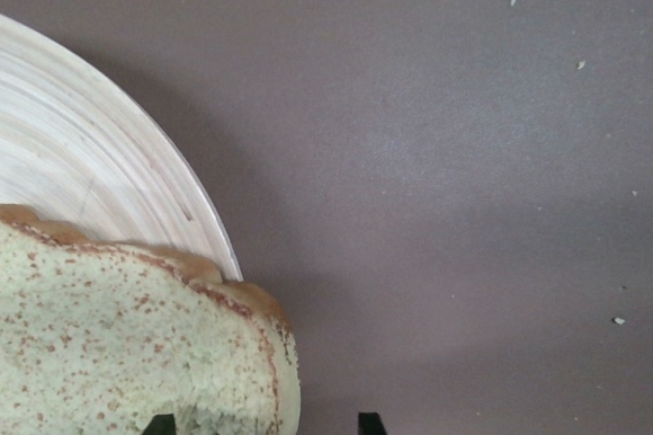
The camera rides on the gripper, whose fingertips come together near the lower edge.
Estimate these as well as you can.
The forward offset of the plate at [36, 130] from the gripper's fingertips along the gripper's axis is 1 in.
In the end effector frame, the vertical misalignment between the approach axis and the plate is 5 in up.
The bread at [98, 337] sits 3 in from the gripper's fingertips.
